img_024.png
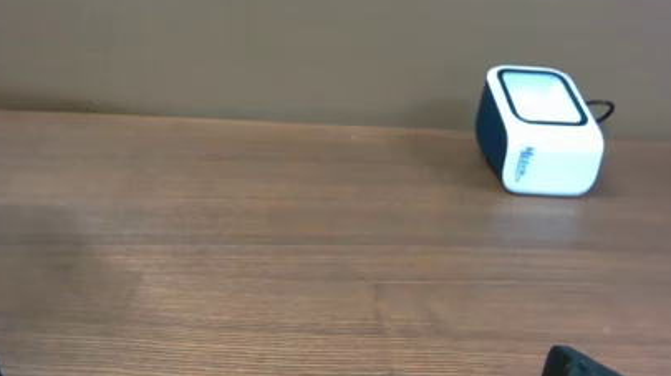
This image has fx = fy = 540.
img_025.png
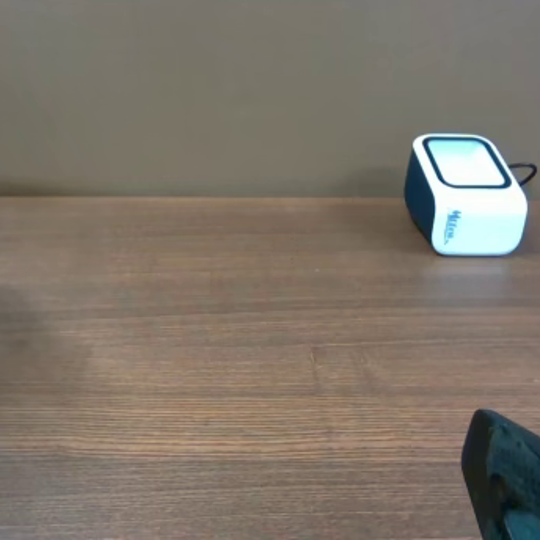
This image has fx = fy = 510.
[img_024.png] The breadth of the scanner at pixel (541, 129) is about 118 millimeters.
